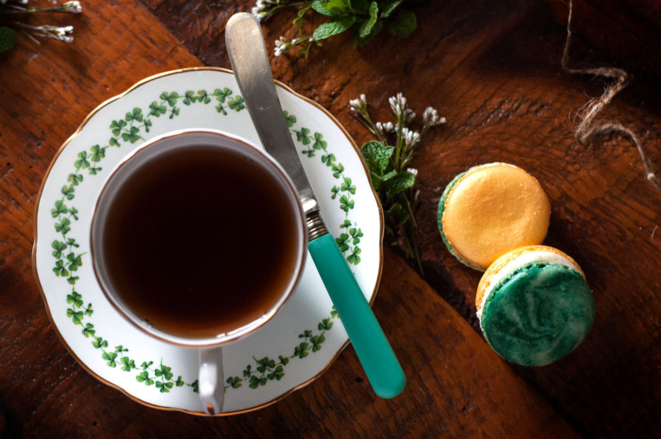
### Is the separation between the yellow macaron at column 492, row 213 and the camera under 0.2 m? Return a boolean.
false

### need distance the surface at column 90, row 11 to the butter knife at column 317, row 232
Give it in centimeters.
14.5 cm

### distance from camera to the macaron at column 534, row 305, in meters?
0.300 m

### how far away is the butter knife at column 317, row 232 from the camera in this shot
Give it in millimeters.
275 mm

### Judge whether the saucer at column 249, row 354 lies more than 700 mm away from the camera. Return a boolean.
false

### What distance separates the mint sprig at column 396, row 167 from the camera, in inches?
12.5 in

